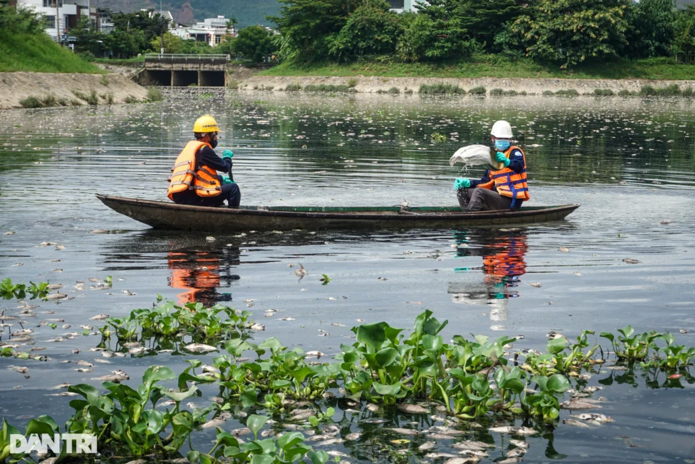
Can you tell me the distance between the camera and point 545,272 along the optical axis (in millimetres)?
12039

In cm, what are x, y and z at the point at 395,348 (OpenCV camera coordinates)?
(43, 105, 744)

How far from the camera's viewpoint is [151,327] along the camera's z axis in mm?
8906

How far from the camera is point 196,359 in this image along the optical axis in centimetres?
816

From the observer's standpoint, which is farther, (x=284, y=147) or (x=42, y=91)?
(x=42, y=91)

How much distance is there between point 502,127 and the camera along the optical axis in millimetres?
14859

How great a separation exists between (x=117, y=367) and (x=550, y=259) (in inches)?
291

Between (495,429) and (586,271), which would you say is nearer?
(495,429)

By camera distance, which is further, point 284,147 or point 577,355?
point 284,147

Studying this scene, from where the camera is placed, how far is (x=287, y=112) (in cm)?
5119

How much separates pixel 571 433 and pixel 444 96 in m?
70.6

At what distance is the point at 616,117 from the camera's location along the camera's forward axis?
47312 mm

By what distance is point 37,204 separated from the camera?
16891 mm

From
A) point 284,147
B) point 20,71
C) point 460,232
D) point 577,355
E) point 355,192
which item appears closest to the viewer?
point 577,355

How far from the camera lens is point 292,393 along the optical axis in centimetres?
721

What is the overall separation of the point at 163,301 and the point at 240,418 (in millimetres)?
3518

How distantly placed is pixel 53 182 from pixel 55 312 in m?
11.3

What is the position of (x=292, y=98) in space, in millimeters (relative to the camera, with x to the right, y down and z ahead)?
(-4849, -11663, 71938)

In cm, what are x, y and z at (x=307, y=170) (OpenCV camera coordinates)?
(-116, -178, 2361)

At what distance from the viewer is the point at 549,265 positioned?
1245cm

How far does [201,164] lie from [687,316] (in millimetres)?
8297

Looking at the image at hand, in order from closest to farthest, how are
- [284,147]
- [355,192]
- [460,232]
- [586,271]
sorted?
[586,271]
[460,232]
[355,192]
[284,147]

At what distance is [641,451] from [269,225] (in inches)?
361
